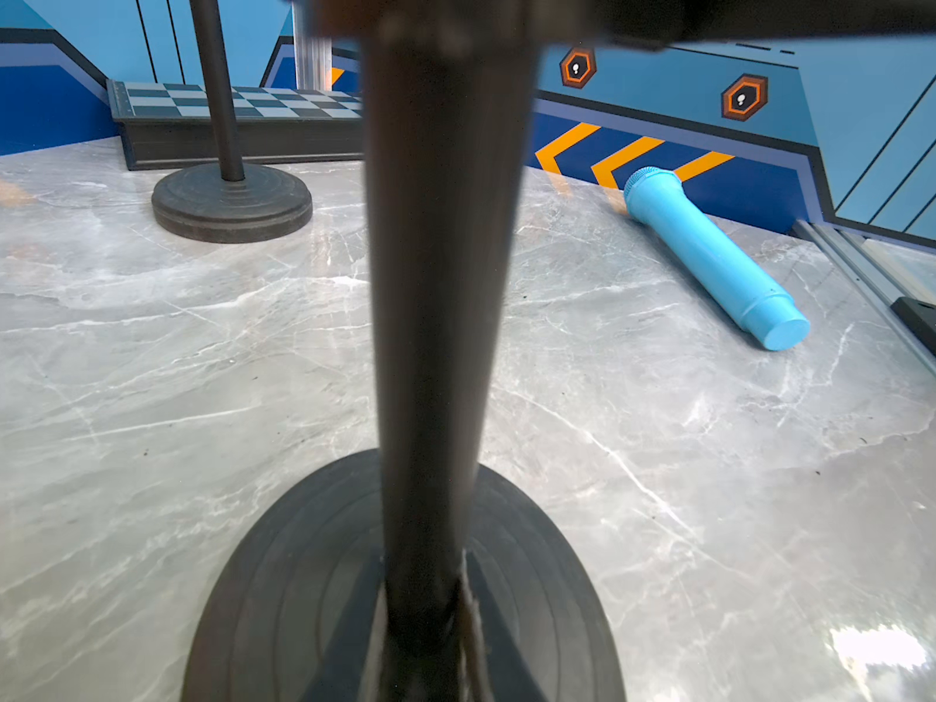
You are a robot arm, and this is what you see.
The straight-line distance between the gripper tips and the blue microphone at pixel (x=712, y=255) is 322 millimeters.
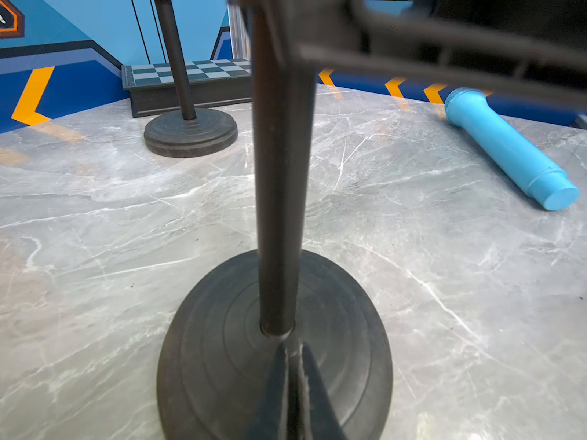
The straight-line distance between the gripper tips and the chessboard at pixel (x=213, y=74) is 439 millimeters.
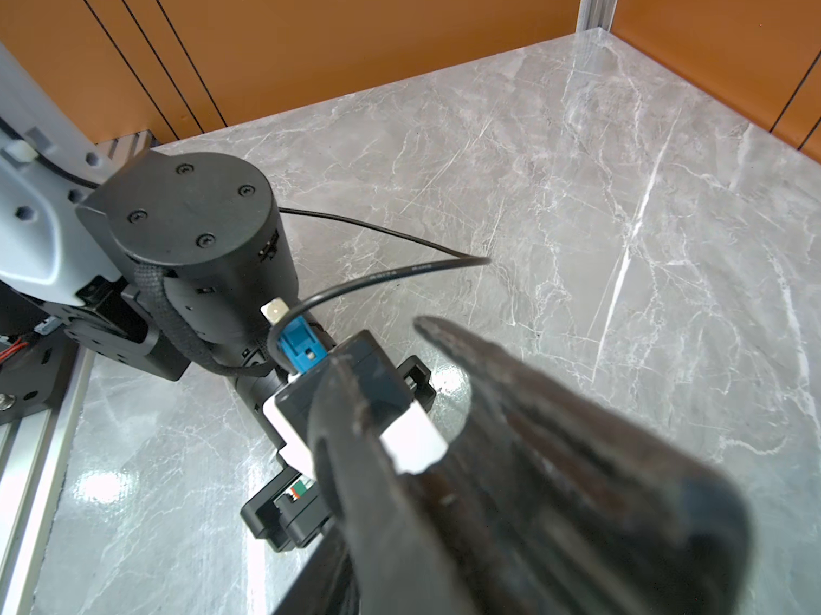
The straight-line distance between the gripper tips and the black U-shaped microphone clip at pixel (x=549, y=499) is 73 millimeters.
